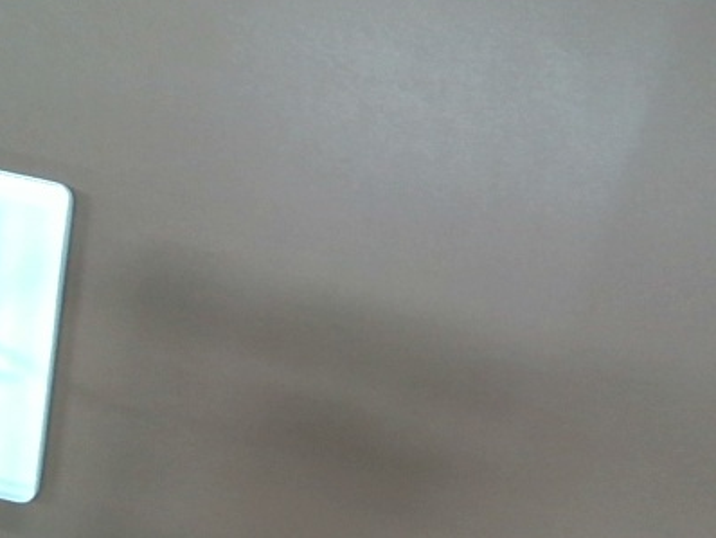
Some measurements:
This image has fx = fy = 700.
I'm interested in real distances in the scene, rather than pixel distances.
How long would a straight line from the point at column 227, row 364 to the point at column 164, row 515 be? No need to be exact.
Answer:
13 centimeters
Depth to the point at column 502, row 256, please. No need to be exact.
Answer:
48 centimeters
how far the point at column 348, row 260 from the point at column 571, row 310
No need to be exact.
Answer:
16 centimeters
Along the viewing direction, how far away is the point at column 164, row 515? No need to be exact.
Answer:
52 centimeters
Distance of the point at column 502, row 256 relative to the point at column 679, row 202? No need to be exact.
Answer:
12 centimeters
Depth estimate for the point at column 96, row 130, please. No need to be exact.
Answer:
49 centimeters
The point at column 348, row 260 is how far from the camera? No need to be exact.
Answer:
48 centimeters
